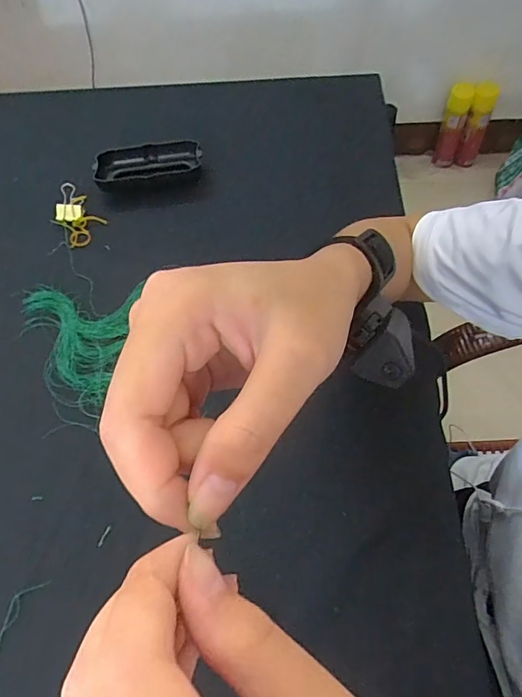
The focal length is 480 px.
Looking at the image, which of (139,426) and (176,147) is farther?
(176,147)

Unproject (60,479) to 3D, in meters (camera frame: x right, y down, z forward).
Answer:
(-0.147, 0.096, 0.353)

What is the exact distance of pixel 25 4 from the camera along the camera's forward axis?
3.553 ft

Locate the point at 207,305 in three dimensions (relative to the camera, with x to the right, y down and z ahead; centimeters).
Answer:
(-1.6, -1.3, 14.4)

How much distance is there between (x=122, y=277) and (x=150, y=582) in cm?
37.7

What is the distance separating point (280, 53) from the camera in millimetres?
1163

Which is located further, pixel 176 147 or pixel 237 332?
pixel 176 147

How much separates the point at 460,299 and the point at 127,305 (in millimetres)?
276

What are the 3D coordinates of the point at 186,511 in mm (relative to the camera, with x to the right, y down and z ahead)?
(-21, 45, 133)

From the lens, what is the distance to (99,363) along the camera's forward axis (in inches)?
15.84

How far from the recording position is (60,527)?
0.333 metres

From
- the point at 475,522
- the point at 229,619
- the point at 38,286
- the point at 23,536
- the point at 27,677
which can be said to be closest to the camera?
the point at 229,619

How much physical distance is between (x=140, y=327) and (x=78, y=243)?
1.256 ft

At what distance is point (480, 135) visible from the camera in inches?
51.75

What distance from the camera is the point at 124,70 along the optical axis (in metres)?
1.181

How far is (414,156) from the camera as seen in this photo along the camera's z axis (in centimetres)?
132.4

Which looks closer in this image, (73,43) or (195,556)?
(195,556)

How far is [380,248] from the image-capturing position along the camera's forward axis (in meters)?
0.279

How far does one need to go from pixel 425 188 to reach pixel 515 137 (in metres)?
0.261

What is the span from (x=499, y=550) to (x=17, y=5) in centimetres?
138.2

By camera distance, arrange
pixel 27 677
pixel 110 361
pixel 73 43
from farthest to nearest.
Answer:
pixel 73 43, pixel 110 361, pixel 27 677

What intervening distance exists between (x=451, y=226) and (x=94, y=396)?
0.971 feet

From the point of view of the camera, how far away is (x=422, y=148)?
1.316 metres
